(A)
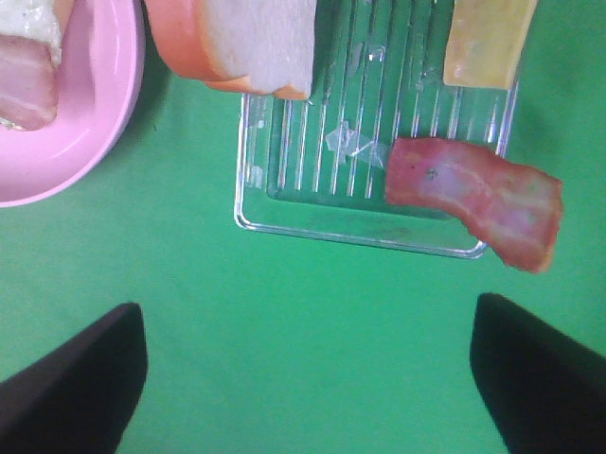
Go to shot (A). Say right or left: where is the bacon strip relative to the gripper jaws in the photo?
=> right
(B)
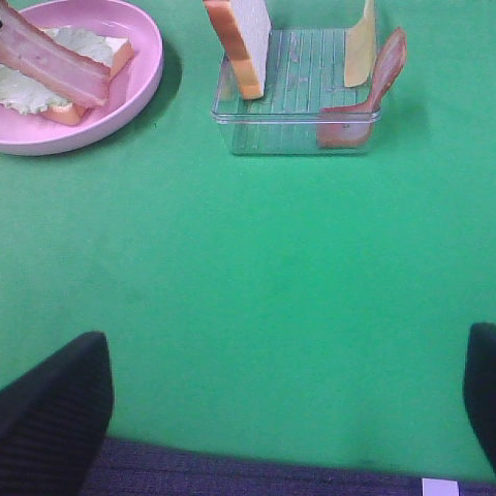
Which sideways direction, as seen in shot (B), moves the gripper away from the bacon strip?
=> right
